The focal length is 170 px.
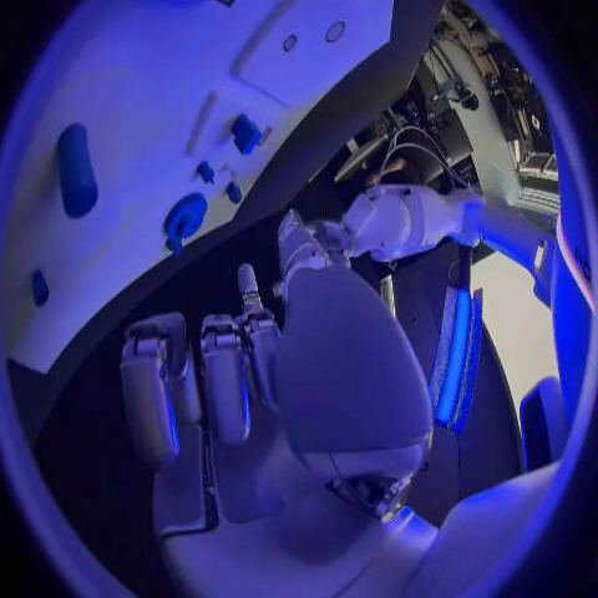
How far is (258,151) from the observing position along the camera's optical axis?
19.9cm

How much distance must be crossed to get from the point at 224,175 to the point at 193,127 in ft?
0.34

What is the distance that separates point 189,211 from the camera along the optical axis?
171 mm

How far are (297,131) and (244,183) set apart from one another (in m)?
0.11

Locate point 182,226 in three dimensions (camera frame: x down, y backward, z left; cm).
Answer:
(-7.5, -17.9, 14.1)

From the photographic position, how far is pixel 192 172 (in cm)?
13.8

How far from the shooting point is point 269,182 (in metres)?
0.35

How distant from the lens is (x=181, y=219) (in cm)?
17.2

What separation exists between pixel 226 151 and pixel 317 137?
0.24m

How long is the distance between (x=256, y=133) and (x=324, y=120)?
8.55 inches

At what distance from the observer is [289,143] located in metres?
0.25

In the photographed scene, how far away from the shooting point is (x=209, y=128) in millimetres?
104

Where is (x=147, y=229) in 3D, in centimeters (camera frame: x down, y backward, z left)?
(-6.2, -14.0, 16.3)

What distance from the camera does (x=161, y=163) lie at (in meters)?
0.10

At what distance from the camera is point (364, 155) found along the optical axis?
3.777ft

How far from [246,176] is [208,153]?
119mm

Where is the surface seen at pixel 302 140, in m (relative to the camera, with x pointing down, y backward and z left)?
(-0.243, -0.267, -0.016)

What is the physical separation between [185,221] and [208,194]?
0.05 meters
